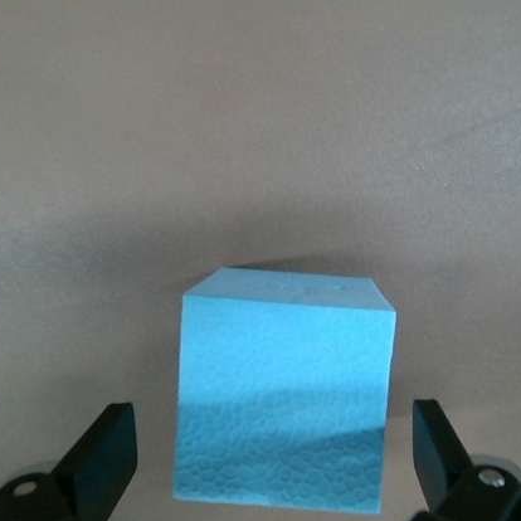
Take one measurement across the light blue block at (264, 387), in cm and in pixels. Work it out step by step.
True span: about 5.7 cm
Edges: (180, 381), (386, 397)
Span in the image = sqrt((386 - 180)^2 + (397 - 381)^2) = 207 px
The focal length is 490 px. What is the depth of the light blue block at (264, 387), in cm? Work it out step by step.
Distance from the camera = focal length * true span / span in the image = 490 * 5.7 / 207 = 13.5 cm
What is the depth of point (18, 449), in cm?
19.9
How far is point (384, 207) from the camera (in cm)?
19.1
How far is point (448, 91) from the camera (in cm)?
18.8
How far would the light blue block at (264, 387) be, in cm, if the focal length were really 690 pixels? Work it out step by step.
Distance from the camera = focal length * true span / span in the image = 690 * 5.7 / 207 = 19.0 cm
